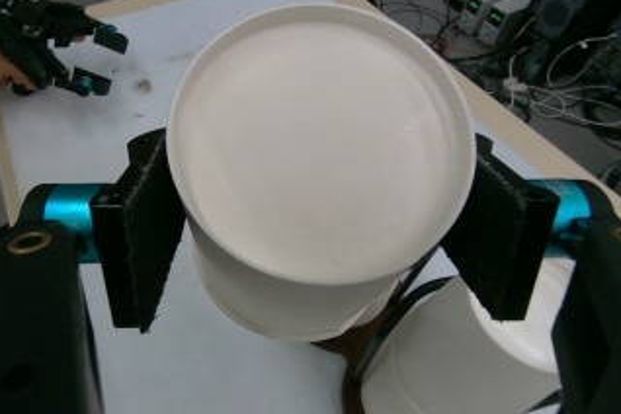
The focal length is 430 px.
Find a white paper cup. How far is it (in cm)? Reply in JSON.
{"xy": [317, 170], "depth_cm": 9.3}
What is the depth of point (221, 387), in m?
0.33
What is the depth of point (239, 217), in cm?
8.9
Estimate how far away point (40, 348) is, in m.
0.05
